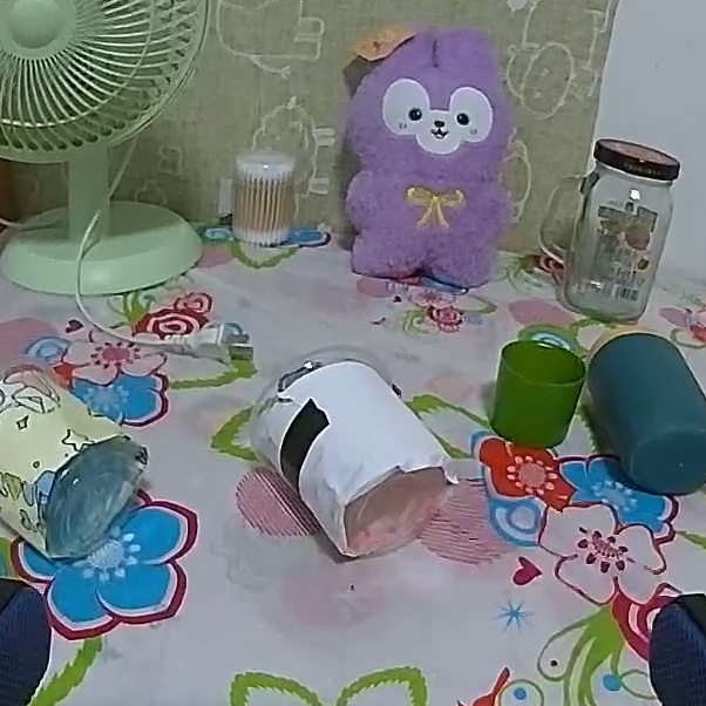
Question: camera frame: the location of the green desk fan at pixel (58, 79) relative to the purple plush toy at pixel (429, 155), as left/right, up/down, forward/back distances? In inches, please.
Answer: Left 10.0in / up 0.5in / back 5.8in.

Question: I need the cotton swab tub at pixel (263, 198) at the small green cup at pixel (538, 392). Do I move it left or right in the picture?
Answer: Right.

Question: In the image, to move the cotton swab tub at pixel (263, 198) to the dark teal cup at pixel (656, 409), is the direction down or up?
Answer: Down.

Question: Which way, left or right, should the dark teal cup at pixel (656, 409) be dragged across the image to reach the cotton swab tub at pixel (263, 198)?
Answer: Left.

